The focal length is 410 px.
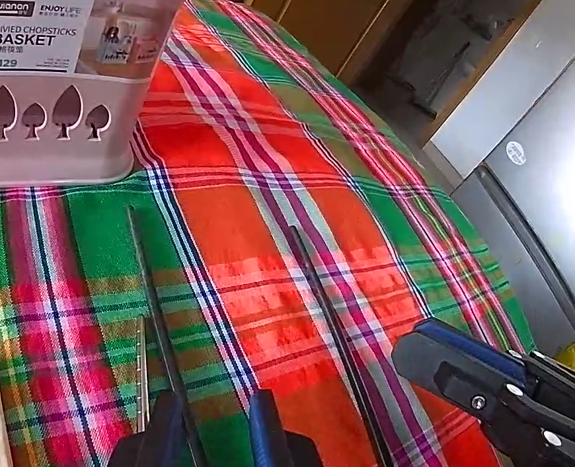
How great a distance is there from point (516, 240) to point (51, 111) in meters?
0.98

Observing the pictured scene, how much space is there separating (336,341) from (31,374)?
0.13 metres

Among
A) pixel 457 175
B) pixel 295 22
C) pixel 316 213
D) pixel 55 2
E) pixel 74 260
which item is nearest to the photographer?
pixel 55 2

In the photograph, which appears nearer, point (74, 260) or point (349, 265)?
point (74, 260)

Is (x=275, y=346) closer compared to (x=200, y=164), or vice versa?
(x=275, y=346)

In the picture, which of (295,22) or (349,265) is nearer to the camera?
(349,265)

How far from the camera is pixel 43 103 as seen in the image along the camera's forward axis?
13.5 centimetres

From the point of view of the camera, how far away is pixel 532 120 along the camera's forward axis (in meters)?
0.82

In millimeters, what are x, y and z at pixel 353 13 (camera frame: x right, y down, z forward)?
(305, -913, 1494)

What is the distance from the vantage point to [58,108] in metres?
0.14

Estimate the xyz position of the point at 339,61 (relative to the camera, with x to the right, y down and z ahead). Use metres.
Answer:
(0.254, -0.779, 1.712)

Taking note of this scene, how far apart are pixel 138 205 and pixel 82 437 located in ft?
0.35

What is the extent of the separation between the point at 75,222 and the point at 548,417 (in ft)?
0.63

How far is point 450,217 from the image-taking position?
34.5 cm

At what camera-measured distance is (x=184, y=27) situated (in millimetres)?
364

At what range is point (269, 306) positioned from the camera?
177 millimetres

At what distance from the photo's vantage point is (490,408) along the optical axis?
0.399ft

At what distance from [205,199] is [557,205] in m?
0.90

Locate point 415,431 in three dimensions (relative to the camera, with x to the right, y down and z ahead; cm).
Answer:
(6.6, 9.3, 17.5)

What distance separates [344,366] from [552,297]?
868 mm

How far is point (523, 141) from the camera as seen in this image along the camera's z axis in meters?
0.85

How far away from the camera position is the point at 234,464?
123 millimetres

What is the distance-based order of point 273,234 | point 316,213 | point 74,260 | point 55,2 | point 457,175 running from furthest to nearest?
point 457,175
point 316,213
point 273,234
point 74,260
point 55,2
